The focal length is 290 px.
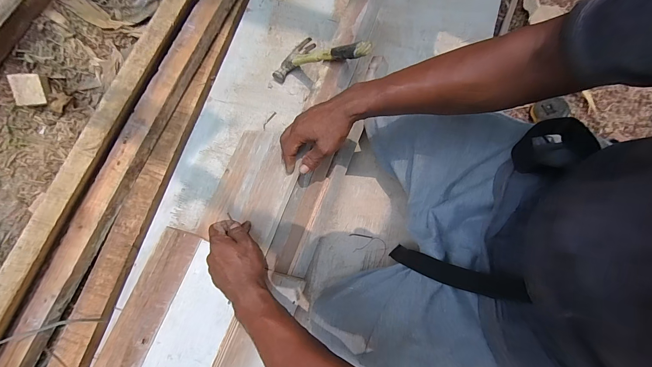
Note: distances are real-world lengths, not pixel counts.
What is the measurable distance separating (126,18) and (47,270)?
0.625m

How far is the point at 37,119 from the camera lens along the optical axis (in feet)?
2.241

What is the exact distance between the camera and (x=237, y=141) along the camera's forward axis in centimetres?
65.4

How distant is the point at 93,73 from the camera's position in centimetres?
72.4

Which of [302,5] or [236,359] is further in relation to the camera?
[302,5]

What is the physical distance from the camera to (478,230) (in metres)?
0.467

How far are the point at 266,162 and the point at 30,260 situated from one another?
1.529 feet

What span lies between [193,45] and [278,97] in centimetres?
22.5

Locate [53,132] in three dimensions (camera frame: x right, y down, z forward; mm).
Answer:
(-646, -121, 685)

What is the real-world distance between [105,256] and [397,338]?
0.595 m

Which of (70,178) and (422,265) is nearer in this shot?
(422,265)

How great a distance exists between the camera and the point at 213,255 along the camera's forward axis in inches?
15.85

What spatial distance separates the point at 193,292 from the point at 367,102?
0.431 metres

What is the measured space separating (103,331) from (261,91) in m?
0.597

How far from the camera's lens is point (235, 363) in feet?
1.491

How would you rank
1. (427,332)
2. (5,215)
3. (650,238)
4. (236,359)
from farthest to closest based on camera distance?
1. (5,215)
2. (236,359)
3. (427,332)
4. (650,238)

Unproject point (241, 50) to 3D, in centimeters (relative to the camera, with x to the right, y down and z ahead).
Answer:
(-20.5, -32.2, 70.3)

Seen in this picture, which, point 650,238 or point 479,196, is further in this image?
point 479,196

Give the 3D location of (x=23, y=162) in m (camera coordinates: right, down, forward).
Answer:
(-0.694, -0.049, 0.665)

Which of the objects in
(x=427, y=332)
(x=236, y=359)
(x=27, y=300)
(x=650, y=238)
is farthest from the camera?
(x=27, y=300)

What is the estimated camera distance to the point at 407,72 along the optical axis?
14.68 inches

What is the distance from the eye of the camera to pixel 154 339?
510 mm

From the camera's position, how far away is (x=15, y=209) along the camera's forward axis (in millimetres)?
645
